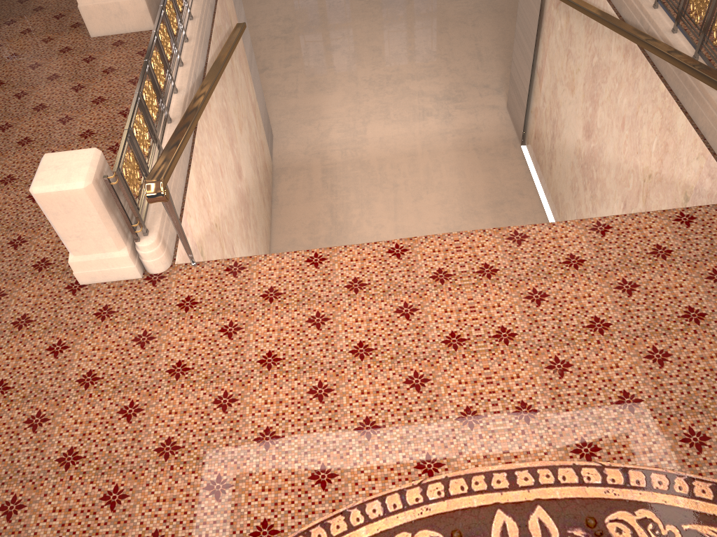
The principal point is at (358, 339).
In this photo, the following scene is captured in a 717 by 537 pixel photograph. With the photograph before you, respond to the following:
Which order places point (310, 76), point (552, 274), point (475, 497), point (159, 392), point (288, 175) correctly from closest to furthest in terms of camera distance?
1. point (475, 497)
2. point (159, 392)
3. point (552, 274)
4. point (288, 175)
5. point (310, 76)

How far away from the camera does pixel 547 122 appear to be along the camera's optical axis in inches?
331

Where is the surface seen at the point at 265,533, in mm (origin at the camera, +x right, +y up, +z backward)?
(-470, -988, -3126)

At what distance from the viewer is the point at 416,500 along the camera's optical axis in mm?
3168

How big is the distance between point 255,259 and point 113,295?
39.6 inches

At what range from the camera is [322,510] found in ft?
10.4

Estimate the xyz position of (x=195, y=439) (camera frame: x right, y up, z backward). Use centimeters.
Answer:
(-93, -57, -350)

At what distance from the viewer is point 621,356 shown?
358 centimetres

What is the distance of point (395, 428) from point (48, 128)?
14.6 ft

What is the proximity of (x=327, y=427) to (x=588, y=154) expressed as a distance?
521cm

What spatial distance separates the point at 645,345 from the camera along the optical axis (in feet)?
11.8

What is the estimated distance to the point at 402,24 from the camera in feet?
40.2

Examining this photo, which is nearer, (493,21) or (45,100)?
(45,100)

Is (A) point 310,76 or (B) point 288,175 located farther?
(A) point 310,76

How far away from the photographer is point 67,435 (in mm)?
3589

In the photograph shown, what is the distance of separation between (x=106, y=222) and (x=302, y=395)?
67.4 inches

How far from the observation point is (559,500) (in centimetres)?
310

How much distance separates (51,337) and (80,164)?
3.74ft

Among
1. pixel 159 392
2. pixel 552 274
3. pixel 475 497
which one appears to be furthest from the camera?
pixel 552 274

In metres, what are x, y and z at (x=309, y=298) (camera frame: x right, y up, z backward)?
(-0.32, 0.27, -4.06)

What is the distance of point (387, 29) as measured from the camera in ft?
40.0

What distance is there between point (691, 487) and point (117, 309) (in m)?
3.59

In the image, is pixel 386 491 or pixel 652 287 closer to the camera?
pixel 386 491
